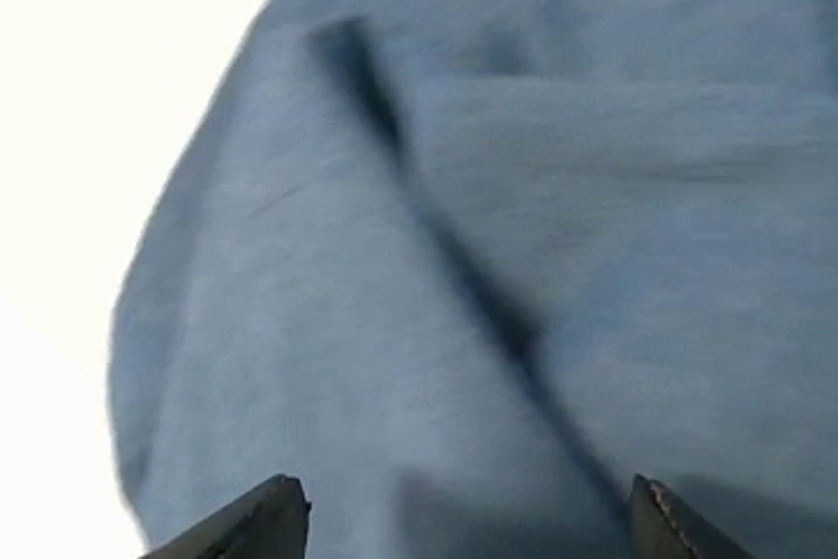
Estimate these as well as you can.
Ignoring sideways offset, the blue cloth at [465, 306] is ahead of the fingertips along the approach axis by 3.7 cm.
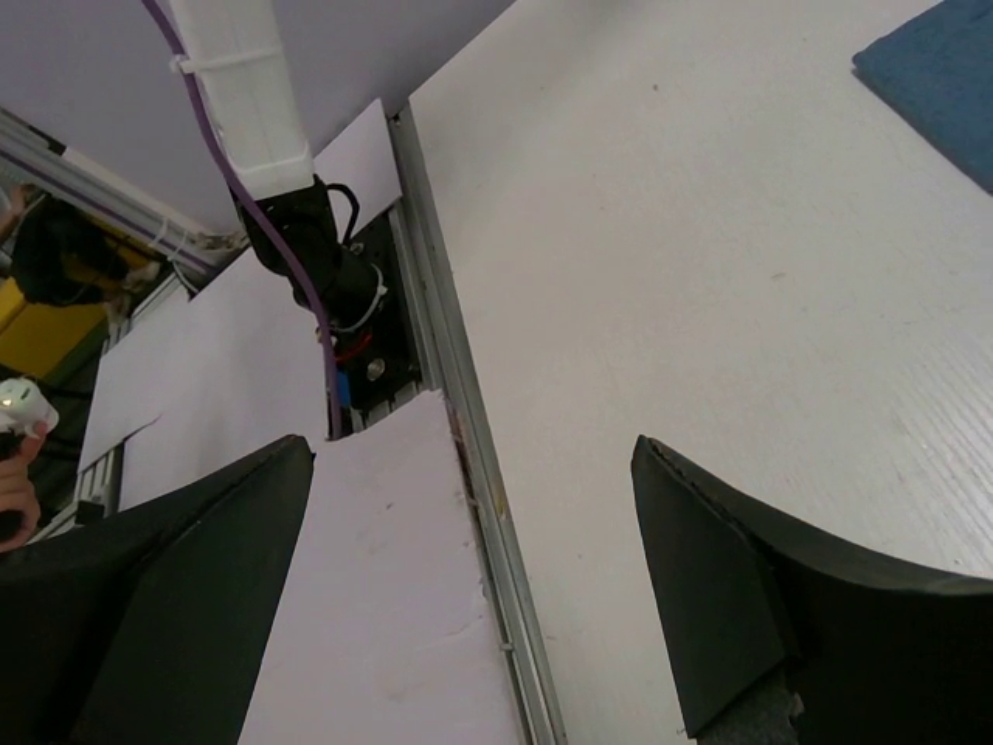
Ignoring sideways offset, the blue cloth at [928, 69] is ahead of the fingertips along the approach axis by 25.9 cm.
